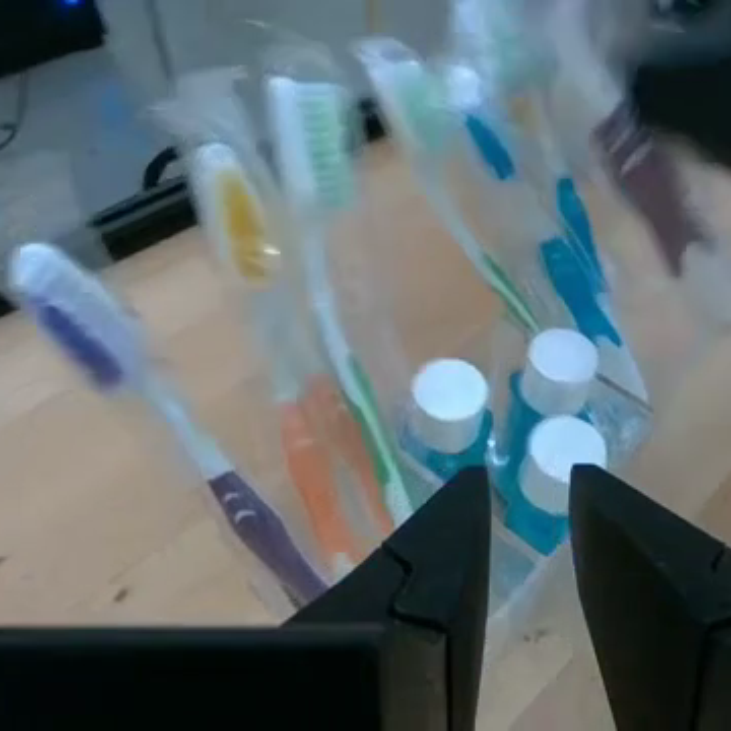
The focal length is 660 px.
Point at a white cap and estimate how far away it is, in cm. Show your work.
Pixel: (447, 388)
Edges: (445, 452), (451, 360)
Span in pixels = sqrt((451 - 445)^2 + (452 - 360)^2) = 92 px
True span ≈ 2.8 cm
Distance = focal length * true span / span in pixels = 660 * 2.8 / 92 = 20.1 cm
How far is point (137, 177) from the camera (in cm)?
167.8
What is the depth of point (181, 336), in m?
0.32
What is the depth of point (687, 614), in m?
0.06
